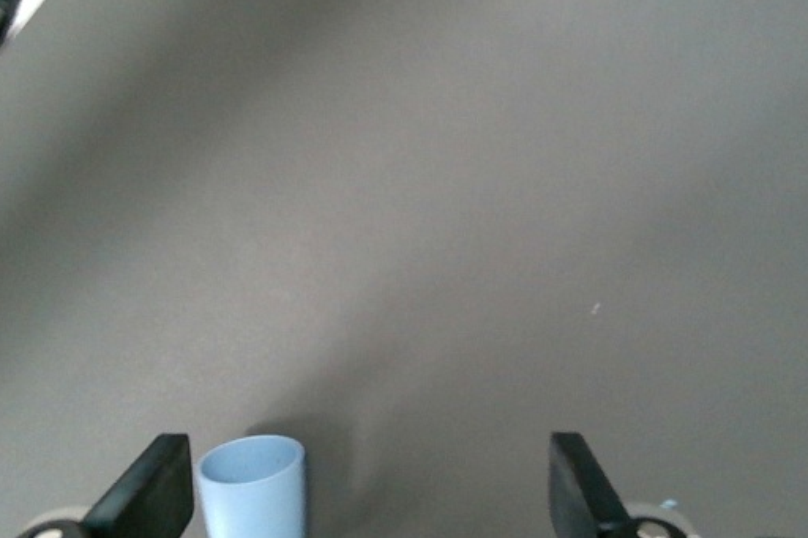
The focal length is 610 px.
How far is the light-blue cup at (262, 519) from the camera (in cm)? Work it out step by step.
True size ≈ 7.4 cm
Opposite edges: (205, 519), (305, 519)
Size in pixels = 305 - 205 = 100 px
Distance = focal length · true size / size in pixels = 610 · 7.4 / 100 = 45.1 cm
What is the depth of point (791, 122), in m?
0.421
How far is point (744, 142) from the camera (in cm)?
42.7
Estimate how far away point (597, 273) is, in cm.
44.9
